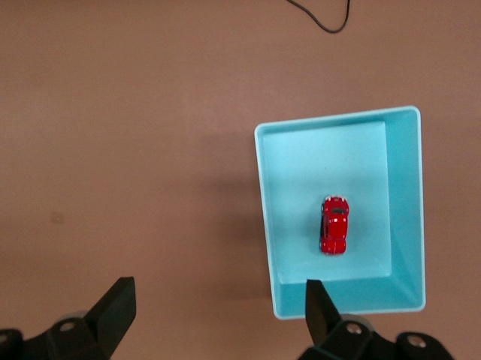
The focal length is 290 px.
> Give your best guess for how wide the toy at (334, 206) is. [millimeters] No need to be exact. Just the number.
45
> how long the toy at (334, 206) is (millimeters)? No need to be exact. Just the number.
105
> Estimate the distance from the camera to the toy at (334, 206). [millimeters] No need to be exact. Just the number.
512
